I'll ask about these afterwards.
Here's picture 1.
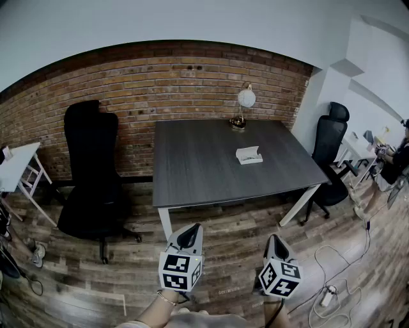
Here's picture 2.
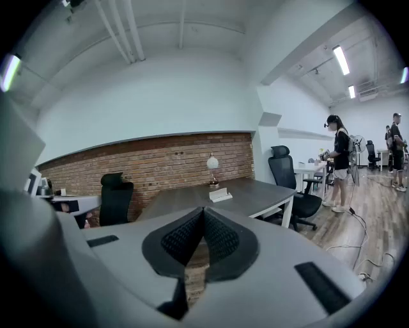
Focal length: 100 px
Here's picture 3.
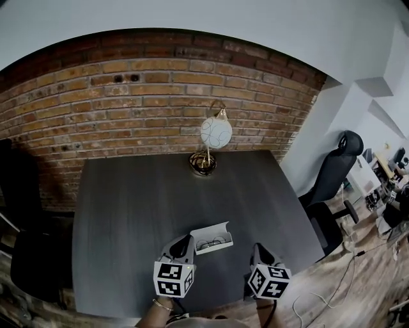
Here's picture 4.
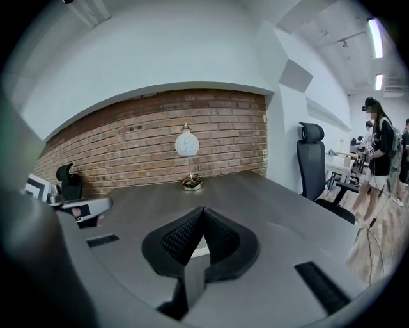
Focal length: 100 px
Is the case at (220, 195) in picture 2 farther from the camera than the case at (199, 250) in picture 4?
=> Yes
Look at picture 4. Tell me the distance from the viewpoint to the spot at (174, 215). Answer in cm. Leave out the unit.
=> 36.6
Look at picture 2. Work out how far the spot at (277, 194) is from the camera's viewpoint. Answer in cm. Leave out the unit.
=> 62.8
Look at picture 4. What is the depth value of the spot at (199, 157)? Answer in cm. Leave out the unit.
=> 72.4
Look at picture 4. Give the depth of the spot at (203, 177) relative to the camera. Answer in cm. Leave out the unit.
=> 75.1
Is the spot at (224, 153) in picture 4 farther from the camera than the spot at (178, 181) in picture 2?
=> No
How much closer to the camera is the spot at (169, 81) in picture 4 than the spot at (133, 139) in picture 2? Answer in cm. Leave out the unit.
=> 51.9
